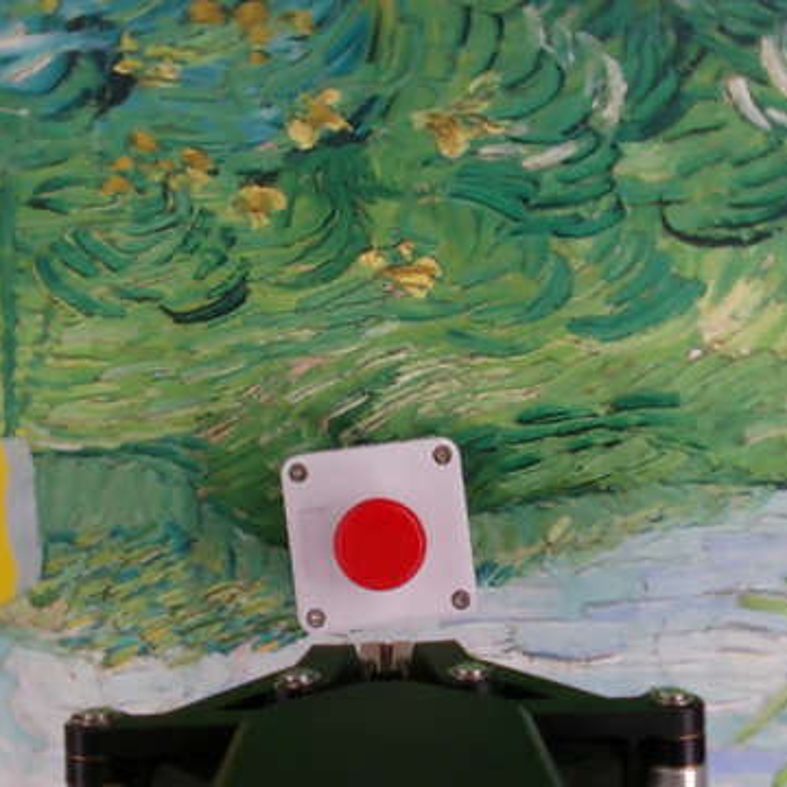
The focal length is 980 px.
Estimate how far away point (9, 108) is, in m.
0.461
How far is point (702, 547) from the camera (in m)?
0.463
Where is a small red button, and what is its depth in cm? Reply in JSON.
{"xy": [379, 536], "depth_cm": 37.1}
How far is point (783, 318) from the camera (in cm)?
46.4
